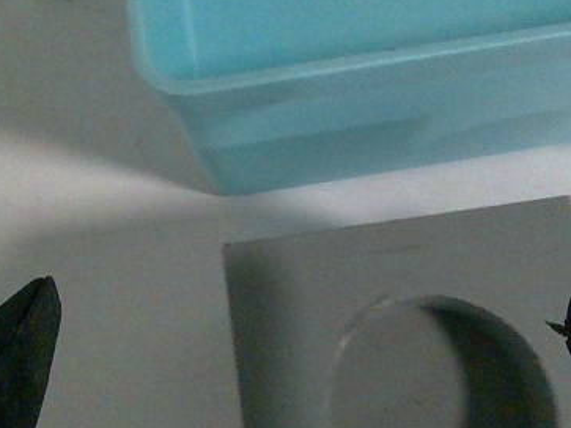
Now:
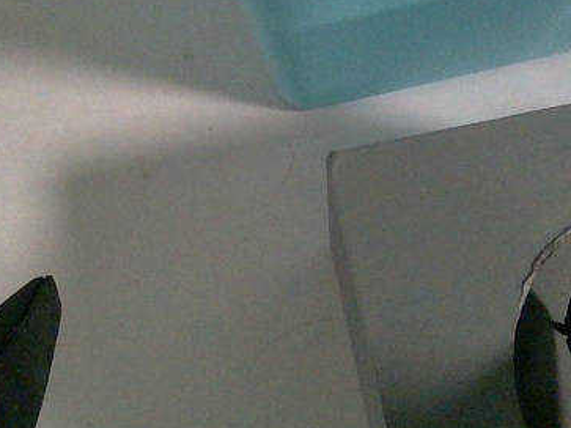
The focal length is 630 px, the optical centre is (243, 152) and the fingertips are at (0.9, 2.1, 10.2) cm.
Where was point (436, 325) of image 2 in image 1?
[282, 365]
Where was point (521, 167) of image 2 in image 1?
[347, 263]
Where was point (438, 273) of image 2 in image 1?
[286, 330]
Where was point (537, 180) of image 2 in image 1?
[356, 272]
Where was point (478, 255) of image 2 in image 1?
[313, 319]
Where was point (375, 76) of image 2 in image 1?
[283, 176]
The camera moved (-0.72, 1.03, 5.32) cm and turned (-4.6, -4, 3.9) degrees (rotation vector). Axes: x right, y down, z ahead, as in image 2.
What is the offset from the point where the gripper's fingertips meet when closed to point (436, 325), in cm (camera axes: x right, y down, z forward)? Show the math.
Match in image 1: (282, 365)
Lens distortion: small
With the camera's turn undone = (282, 365) rotated by (4.6, 4, -3.9) degrees = (337, 307)
Parallax in x = 337 - 436 = -99 px
Pixels from centre = 337 - 243 = 94 px
Depth = (focal length * move right - pixels from centre * move ahead) / parallax = (630 * (-0.72) - 94 * 5.32) / (-99) = (-453.6 - 500.08) / (-99) = -953.68 / (-99) = 9.6 cm
Right of the camera = (x - centre x) * depth / focal length = (436 - 243) * 9.6 / 630 = 2.9 cm
Down from the camera = (y - centre y) * depth / focal length = (325 - 152) * 9.6 / 630 = 2.6 cm
Offset = (right, down, depth) - fingertips = (2.9, 2.6, 9.6) - (0.9, 2.1, 10.2) = (2.0, 0.5, -0.6) cm
If I closed now, would that point be between the fingertips? maybe
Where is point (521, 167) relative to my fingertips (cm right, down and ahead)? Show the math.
Match in image 1: (347, 263)
Lens distortion: small
With the camera's turn undone = (347, 263) rotated by (4.6, 4, -3.9) degrees = (397, 204)
Parallax in x = 397 - 521 = -124 px
Pixels from centre = 397 - 243 = 154 px
Depth = (focal length * move right - pixels from centre * move ahead) / parallax = (630 * (-0.72) - 154 * 5.32) / (-124) = (-453.6 - 819.28) / (-124) = -1272.88 / (-124) = 10.3 cm
Right of the camera = (x - centre x) * depth / focal length = (521 - 243) * 10.3 / 630 = 4.5 cm
Down from the camera = (y - centre y) * depth / focal length = (167 - 152) * 10.3 / 630 = 0.2 cm
Offset = (right, down, depth) - fingertips = (4.5, 0.2, 10.3) - (0.9, 2.1, 10.2) = (3.6, -1.9, 0.1) cm
If I closed now, would that point be between the fingertips? maybe
